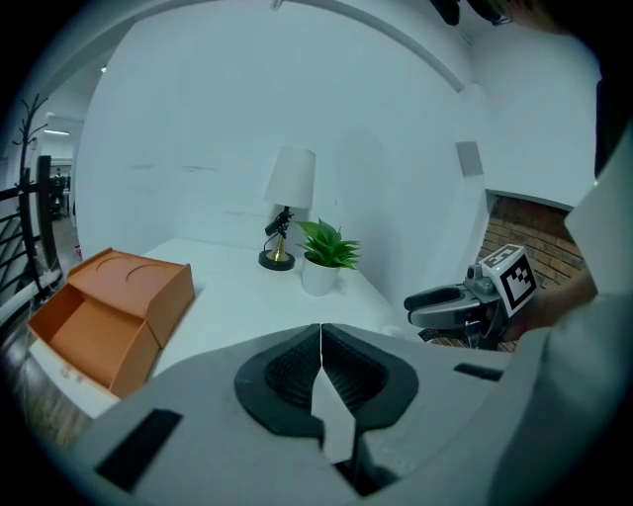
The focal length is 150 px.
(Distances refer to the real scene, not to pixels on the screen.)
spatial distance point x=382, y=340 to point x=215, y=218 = 0.65 m
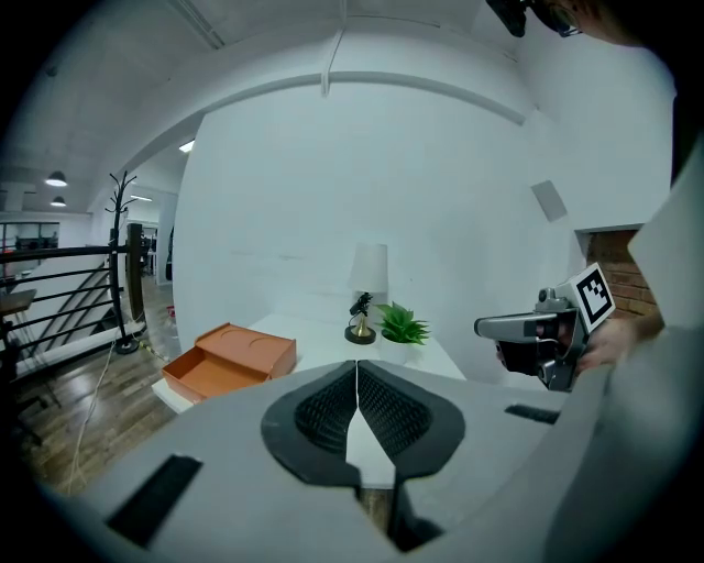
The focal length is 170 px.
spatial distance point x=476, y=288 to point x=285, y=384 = 0.89 m
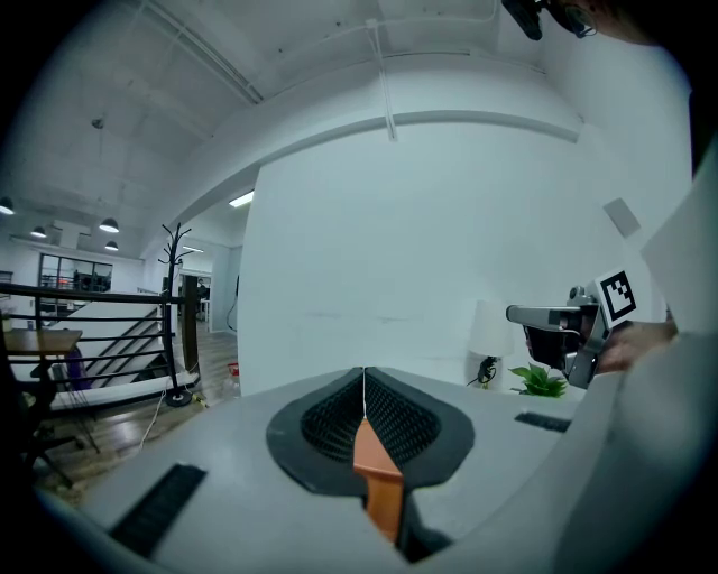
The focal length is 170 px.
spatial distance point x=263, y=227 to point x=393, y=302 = 0.95 m
